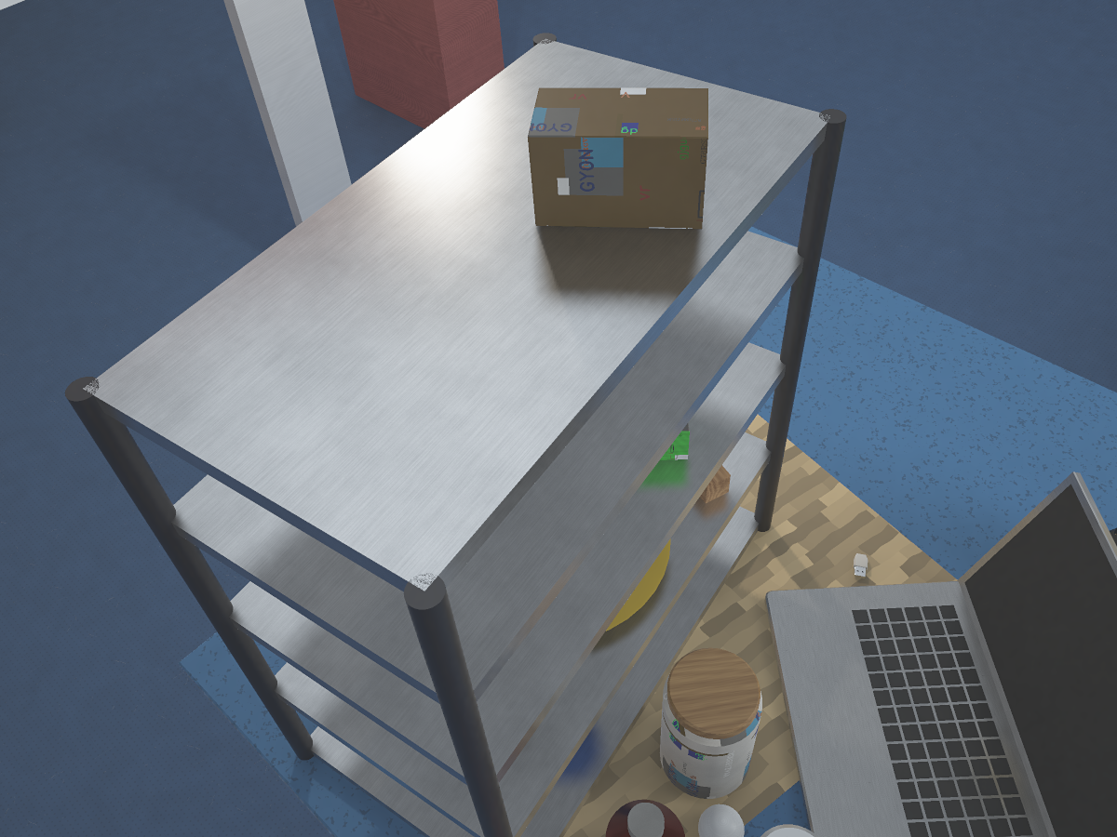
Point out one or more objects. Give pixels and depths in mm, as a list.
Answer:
- jar (709, 723): 833 mm
- USB stick (860, 565): 1095 mm

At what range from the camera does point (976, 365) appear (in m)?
1.305

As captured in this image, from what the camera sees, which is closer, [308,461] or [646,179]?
[308,461]

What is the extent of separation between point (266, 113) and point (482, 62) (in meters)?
1.031

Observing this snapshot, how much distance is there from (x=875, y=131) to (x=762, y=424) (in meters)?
2.324

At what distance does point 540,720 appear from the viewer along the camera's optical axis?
717 mm

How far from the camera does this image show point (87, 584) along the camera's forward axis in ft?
7.120

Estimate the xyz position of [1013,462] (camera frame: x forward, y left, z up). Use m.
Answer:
(1.191, -0.567, -0.055)

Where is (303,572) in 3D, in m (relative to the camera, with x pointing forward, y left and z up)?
(0.647, 0.172, -0.104)

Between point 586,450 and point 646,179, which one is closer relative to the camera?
point 646,179

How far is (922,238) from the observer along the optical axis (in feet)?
9.258

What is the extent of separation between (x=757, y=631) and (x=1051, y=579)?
0.981 ft

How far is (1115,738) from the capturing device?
2.724 ft

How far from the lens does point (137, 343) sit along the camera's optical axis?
270.8 cm

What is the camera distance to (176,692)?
1978 mm

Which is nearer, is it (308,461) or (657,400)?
(308,461)

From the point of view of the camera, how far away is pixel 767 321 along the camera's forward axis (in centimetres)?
138.7

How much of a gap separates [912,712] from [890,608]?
4.75 inches
